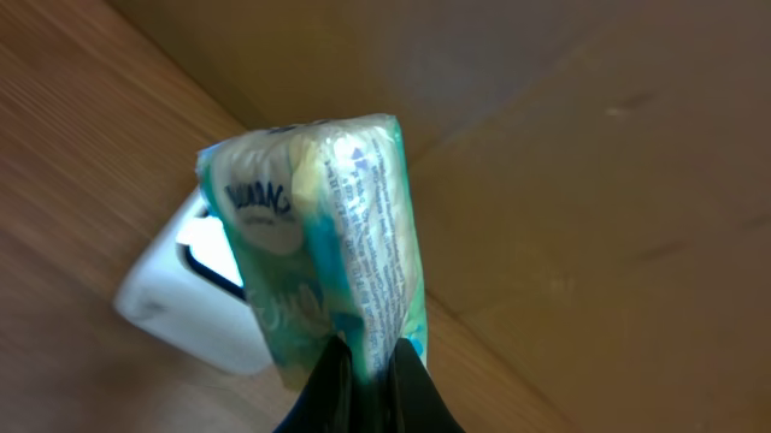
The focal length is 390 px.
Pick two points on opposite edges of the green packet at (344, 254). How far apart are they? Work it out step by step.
True size: about 4.5 cm
Edges: (239, 270), (417, 243)
Apparent size = sqrt((417 - 239)^2 + (270 - 243)^2) = 180 px
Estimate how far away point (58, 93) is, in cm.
26.4
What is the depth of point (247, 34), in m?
0.290
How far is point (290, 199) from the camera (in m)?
0.075
